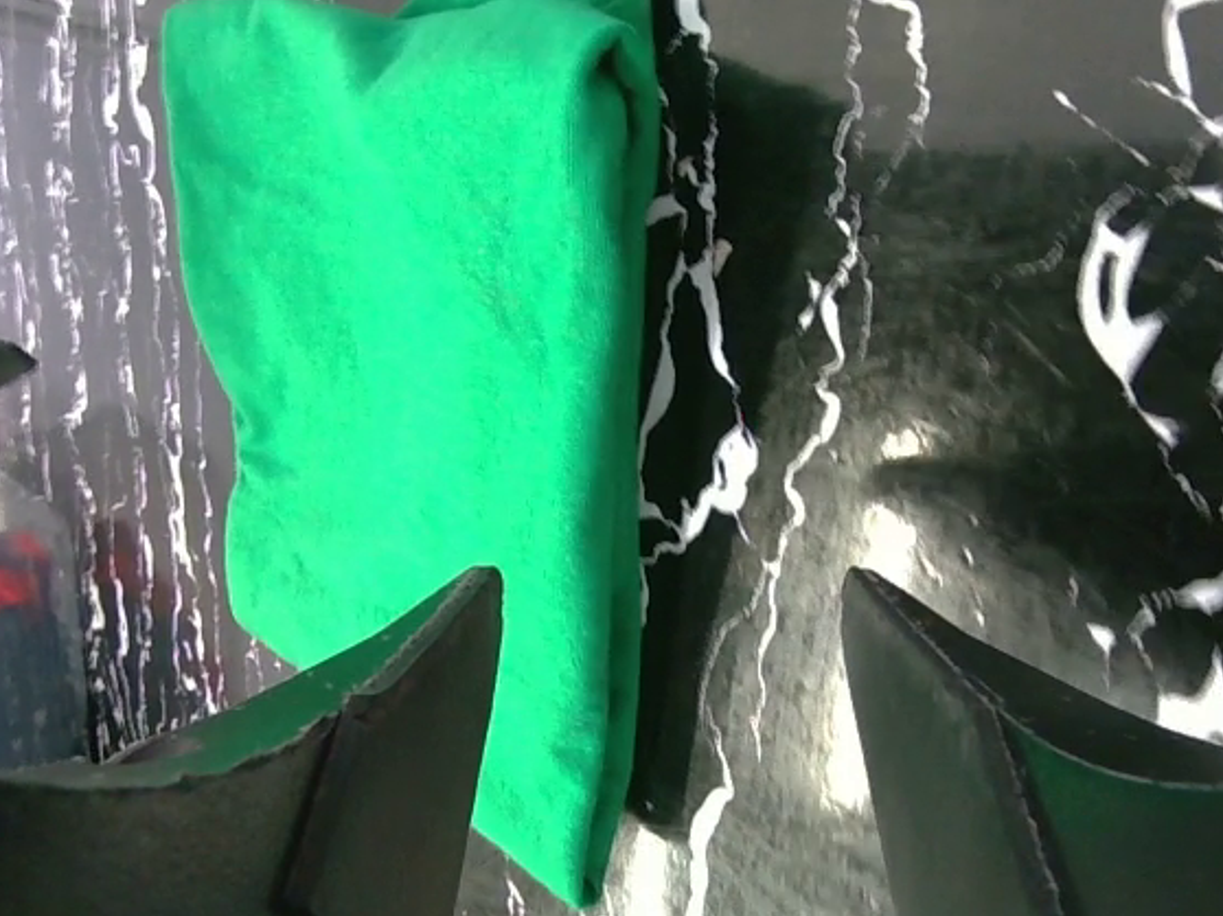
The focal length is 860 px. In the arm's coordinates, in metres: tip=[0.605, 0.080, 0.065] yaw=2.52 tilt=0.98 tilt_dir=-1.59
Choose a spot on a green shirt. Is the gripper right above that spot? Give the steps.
Green shirt: pixel (408, 356)
Going straight down, the gripper lands at: (820, 540)
Gap right in the picture ≈ -0.108 m
Gap up in the picture ≈ 0.042 m
Picture right, in the arm's axes = (cos(yaw), sin(yaw)) = (cos(2.52), sin(2.52)) = (-0.813, 0.582)
Picture up, in the arm's axes = (-sin(yaw), cos(yaw)) = (-0.582, -0.813)
Move = gap right × picture right + gap up × picture up = -0.108 × (-0.813, 0.582) + 0.042 × (-0.582, -0.813) = (0.063, -0.097) m
Target = tip + move = (0.605, 0.080) + (0.063, -0.097) = (0.668, -0.017) m
Distance to move = √(0.063² + (-0.097)²) = 0.116 m
Lined up (within 0.02 m)? 0.116 ≥ 0.02, so no
